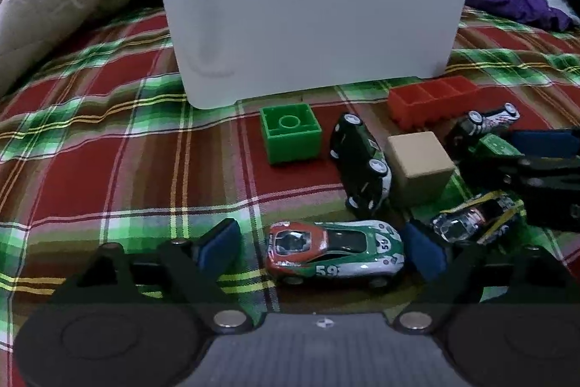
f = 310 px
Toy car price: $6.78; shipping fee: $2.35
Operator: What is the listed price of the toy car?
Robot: The toy car is listed at $6.78.
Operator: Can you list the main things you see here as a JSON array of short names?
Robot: ["white plastic bin", "toy cars", "green toy brick", "red toy brick", "tan cube", "plaid cloth", "black gripper"]
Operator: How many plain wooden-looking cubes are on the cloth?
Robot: There is one plain wooden-looking cube.
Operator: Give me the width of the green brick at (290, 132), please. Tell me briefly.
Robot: Width-wise, the green brick at (290, 132) comes in at 0.033 metres.
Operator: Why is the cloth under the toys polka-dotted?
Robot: It isn't polka-dotted; it's plaid.
